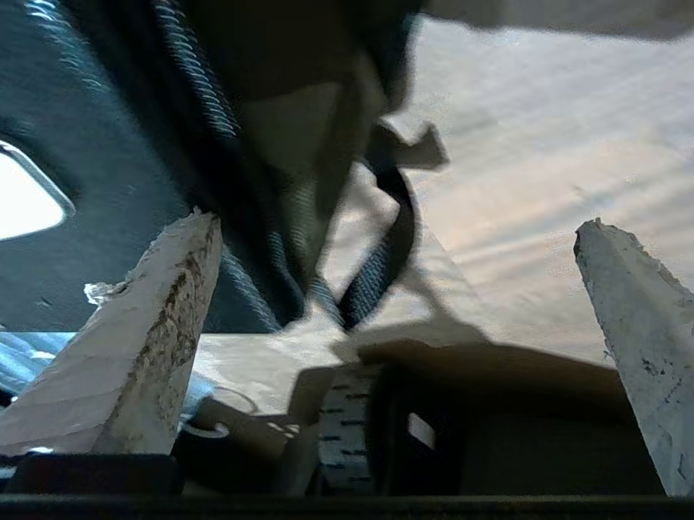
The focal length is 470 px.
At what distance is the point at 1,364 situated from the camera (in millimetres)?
564

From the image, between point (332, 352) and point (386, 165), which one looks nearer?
point (386, 165)

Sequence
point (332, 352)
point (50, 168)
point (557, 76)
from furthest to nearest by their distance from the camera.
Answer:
point (332, 352)
point (557, 76)
point (50, 168)

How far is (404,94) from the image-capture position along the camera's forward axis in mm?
253

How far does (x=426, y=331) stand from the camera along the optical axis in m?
0.450

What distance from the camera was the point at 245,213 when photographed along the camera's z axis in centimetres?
11.9

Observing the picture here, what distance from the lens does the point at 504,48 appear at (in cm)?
22.2

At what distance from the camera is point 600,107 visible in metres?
0.235

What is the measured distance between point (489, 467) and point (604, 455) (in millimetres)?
99

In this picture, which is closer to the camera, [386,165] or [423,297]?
[386,165]

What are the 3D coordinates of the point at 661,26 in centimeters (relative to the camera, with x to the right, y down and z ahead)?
(13.9, -10.4, 19.8)

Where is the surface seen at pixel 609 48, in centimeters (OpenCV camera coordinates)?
(12.3, -9.9, 21.0)

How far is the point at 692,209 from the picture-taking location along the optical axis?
10.70 inches

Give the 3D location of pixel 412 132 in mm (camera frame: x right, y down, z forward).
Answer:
(39, -76, 273)

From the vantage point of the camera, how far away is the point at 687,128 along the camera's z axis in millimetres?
232

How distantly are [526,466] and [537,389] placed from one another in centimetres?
9.8

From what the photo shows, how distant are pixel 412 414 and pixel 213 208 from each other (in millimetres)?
388

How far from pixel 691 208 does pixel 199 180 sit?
0.293 meters

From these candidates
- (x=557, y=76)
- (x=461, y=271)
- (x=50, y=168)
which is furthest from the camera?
(x=461, y=271)

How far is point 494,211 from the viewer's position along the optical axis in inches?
12.20

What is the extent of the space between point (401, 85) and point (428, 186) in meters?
0.076

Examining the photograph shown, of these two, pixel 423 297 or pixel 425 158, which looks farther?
pixel 423 297

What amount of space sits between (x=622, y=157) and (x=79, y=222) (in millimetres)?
266
